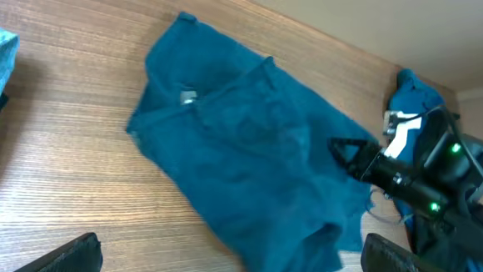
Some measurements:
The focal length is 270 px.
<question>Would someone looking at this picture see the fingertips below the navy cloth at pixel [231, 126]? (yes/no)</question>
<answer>Yes</answer>
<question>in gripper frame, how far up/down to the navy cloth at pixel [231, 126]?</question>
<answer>68 millimetres down</answer>
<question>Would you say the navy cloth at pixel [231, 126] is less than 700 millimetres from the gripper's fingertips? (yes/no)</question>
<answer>Yes</answer>
